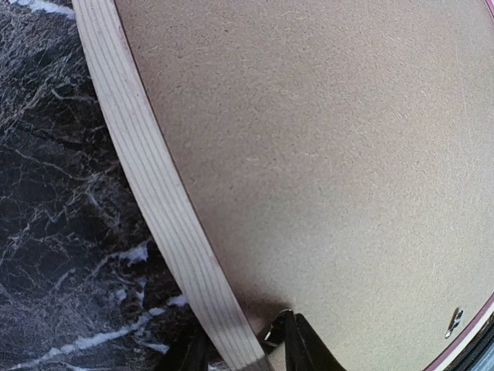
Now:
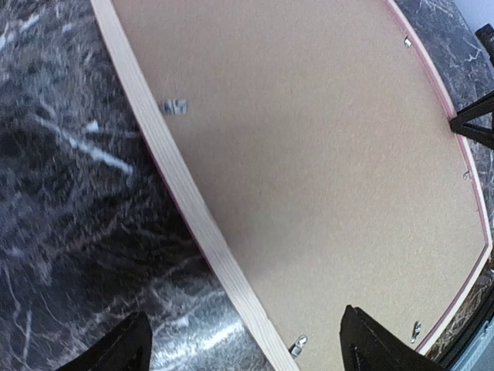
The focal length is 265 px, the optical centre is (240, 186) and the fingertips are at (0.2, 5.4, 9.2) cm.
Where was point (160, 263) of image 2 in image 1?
[100, 147]
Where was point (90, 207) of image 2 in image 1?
[16, 73]
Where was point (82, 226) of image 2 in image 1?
[3, 100]
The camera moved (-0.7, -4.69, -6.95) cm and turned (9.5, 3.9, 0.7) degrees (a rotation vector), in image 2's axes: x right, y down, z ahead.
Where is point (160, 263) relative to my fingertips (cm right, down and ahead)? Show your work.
Match in image 1: (100, 147)
Lens distortion: large, but it mostly cancels out here
Corrected for the turn = (100, 147) rotated by (-9.5, -3.9, -0.7) degrees = (77, 192)
Parallax in x = 77 - 160 = -83 px
Pixels from centre = 77 - 240 = -163 px
Depth = (focal length * move right - pixels from centre * move ahead) / parallax = (265 * (-0.7) - (-163) * (-6.95)) / (-83) = (-185.5 - 1132.85) / (-83) = -1318.35 / (-83) = 15.9 cm
Right of the camera ~ -5.1 cm
Down from the camera ~ 4.9 cm
Offset = (right, down, depth) - fingertips = (-5.1, 4.9, 15.9) - (0.2, 5.4, 9.2) = (-5.3, -0.5, 6.7) cm
Between the fingers? no
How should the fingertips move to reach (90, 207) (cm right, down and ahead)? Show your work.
Match in image 1: (16, 73)
Lens distortion: too large to triangulate
Estimated depth ~ 14.6 cm
Right of the camera ~ -9.3 cm
Down from the camera ~ 1.3 cm
Offset = (right, down, depth) - fingertips = (-9.3, 1.3, 14.6) - (0.2, 5.4, 9.2) = (-9.5, -4.1, 5.4) cm
Between the fingers? no
